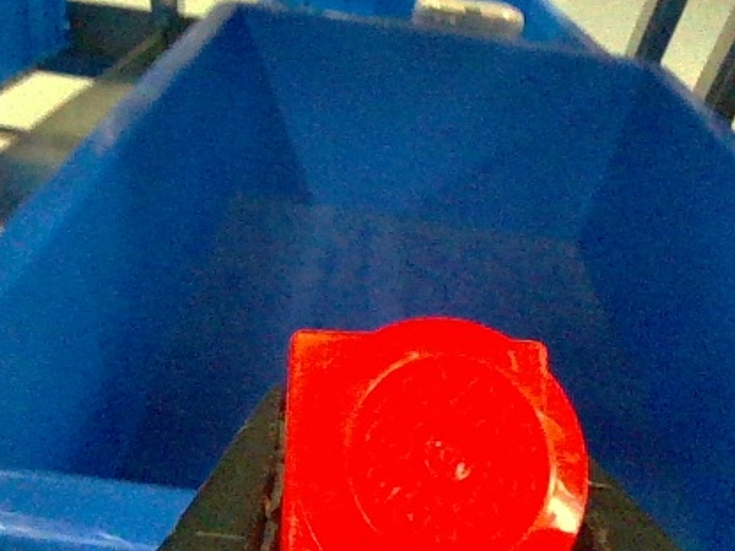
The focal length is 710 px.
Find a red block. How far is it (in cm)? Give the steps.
Location: (427, 456)
Edge pixels: (282, 462), (588, 477)
Apparent size = sqrt((588 - 282)^2 + (477 - 462)^2) = 306 px
Real size ≈ 3.0 cm
Distance = focal length * real size / apparent size = 710 * 3.0 / 306 = 7.0 cm
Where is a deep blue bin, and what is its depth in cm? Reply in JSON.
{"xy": [2, 477], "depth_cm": 16.2}
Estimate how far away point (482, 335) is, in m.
0.078
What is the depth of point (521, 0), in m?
0.929
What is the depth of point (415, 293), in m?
0.552
